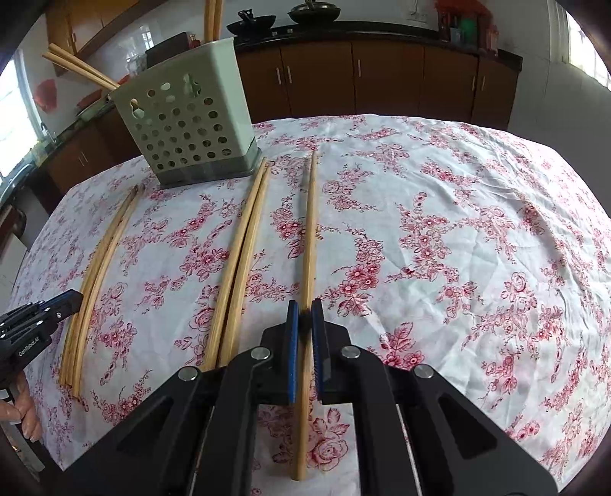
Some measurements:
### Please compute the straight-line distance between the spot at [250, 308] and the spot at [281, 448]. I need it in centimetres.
8.6 centimetres.

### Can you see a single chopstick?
Yes.

